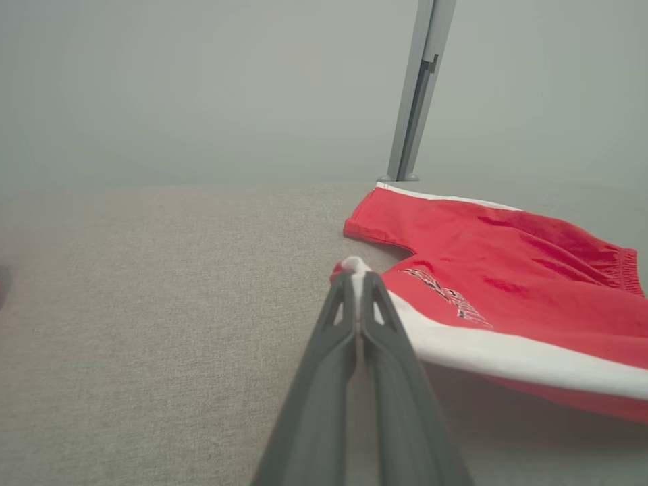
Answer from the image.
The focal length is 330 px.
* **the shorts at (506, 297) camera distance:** 26.2 cm
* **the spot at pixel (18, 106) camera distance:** 58.5 cm
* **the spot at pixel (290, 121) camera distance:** 68.1 cm
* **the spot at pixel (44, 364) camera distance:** 22.8 cm
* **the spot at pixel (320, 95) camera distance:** 66.0 cm
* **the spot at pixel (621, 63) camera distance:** 69.8 cm
